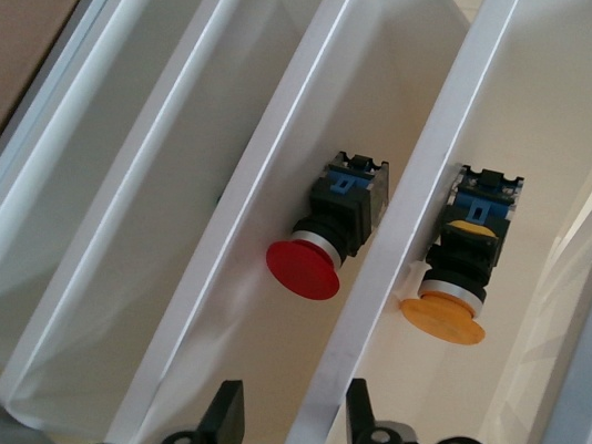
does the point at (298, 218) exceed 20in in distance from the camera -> No.
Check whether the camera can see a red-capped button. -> Yes.
